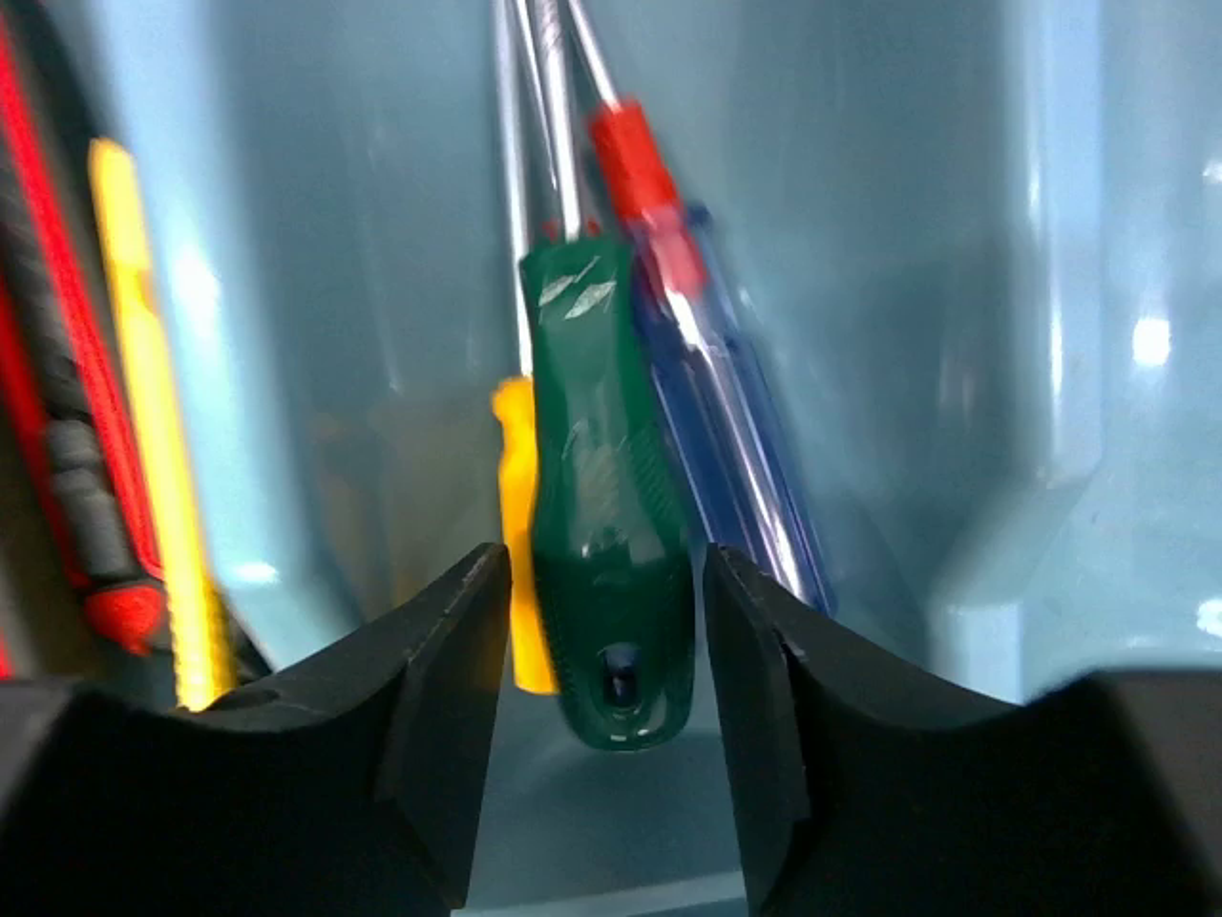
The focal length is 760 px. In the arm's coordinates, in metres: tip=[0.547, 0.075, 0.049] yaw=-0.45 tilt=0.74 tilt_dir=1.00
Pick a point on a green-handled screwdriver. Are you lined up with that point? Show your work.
Green-handled screwdriver: pixel (608, 575)
Going straight down, the gripper lands at: (604, 560)
Gap right in the image ≈ -0.001 m
Gap up in the image ≈ 0.002 m
Image right, in the arm's axes = (cos(yaw), sin(yaw)) = (cos(-0.45), sin(-0.45)) = (0.900, -0.435)
Image up, in the arm's axes = (-sin(yaw), cos(yaw)) = (0.435, 0.900)
Move = gap right × image right + gap up × image up = -0.001 × (0.900, -0.435) + 0.002 × (0.435, 0.900) = (0.000, 0.002) m
Goal = tip + move = (0.547, 0.075) + (0.000, 0.002) = (0.547, 0.077) m
Distance to move = √(0.000² + 0.002²) = 0.002 m
Lined up (within 0.02 m)? 0.002 < 0.02, so yes
